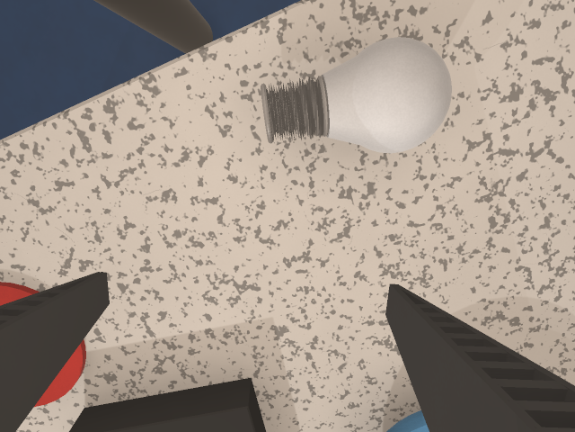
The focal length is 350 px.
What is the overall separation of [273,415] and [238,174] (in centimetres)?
16.1

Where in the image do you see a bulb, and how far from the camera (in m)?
[367, 99], 0.132 m

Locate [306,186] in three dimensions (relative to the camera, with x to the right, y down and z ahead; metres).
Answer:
(0.010, -0.015, 0.184)

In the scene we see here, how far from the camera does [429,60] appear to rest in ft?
0.42

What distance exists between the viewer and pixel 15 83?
2.802 ft

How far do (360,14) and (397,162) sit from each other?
2.83 inches

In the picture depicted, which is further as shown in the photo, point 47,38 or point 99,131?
point 47,38

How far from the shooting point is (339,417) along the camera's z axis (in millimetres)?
231

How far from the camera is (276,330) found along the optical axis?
8.27 inches

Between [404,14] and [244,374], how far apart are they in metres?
0.22

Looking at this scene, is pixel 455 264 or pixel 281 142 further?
pixel 455 264

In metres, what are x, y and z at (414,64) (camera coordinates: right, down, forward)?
(0.046, -0.055, 0.127)

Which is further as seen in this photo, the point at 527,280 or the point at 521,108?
the point at 527,280

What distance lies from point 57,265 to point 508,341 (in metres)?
0.27

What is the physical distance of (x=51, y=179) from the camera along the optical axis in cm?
18.0

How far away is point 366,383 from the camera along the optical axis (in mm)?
223

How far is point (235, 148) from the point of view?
0.18 metres

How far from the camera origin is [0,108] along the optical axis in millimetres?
870
